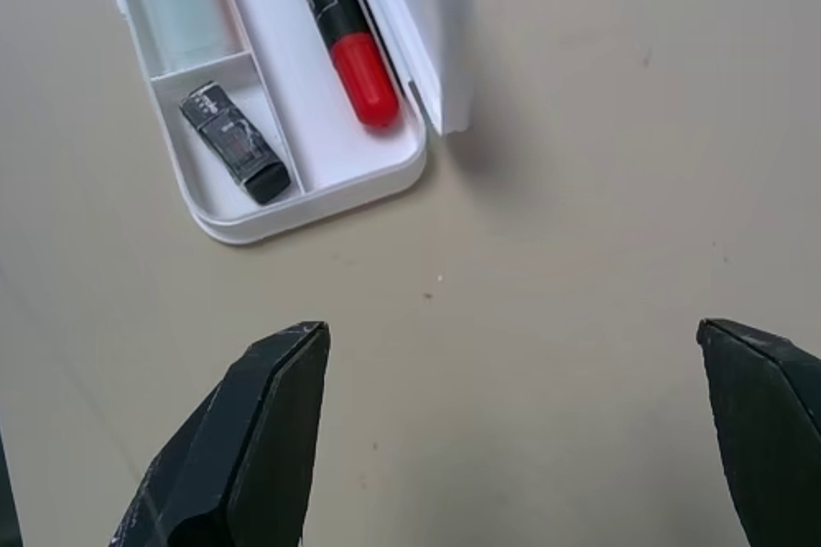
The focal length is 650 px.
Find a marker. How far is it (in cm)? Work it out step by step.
Position in the image: (344, 27)
Edge pixels: (317, 25), (360, 7)
Size in the image = √((360 − 317)² + (25 − 7)²) = 47 px
True size ≈ 1.7 cm
Depth = focal length × true size ÷ size in the image = 650 × 1.7 ÷ 47 = 23.5 cm
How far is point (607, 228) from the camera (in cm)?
24.0
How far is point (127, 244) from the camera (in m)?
0.224
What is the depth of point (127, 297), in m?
0.220
